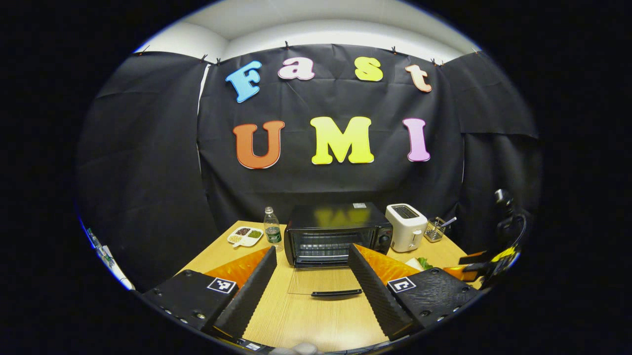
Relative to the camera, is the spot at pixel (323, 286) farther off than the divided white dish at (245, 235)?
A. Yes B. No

B. No

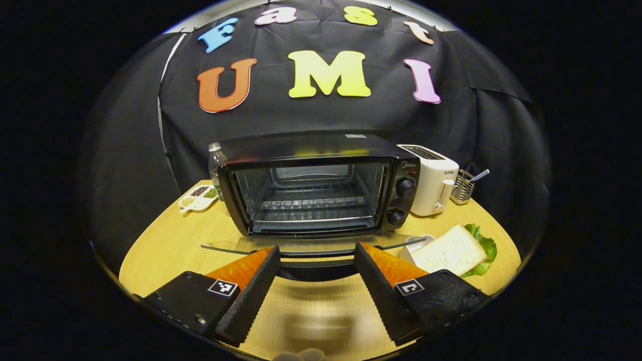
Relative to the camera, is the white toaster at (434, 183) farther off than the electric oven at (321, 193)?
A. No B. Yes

A. No

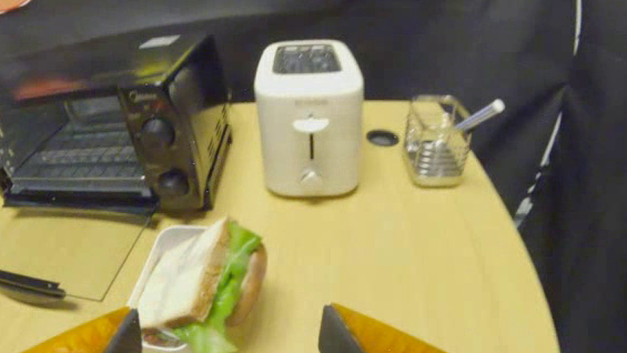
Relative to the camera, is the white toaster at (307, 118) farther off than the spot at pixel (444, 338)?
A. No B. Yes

B. Yes

